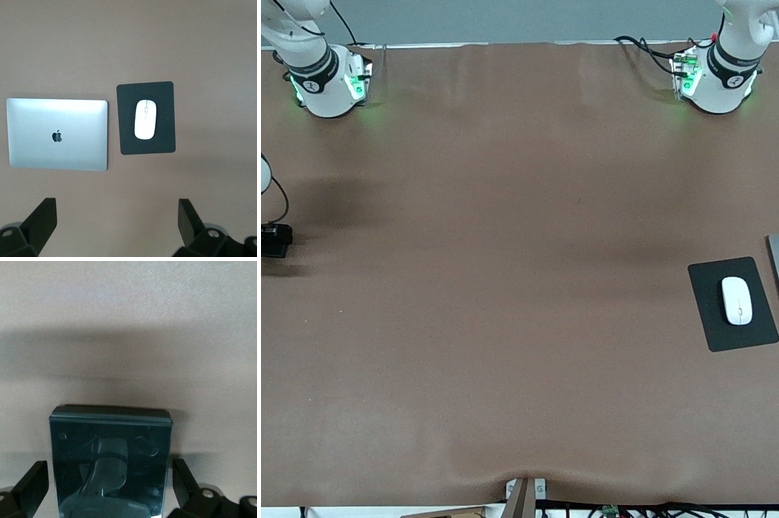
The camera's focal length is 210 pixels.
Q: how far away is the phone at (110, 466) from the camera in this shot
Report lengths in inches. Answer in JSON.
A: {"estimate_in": 5.1}
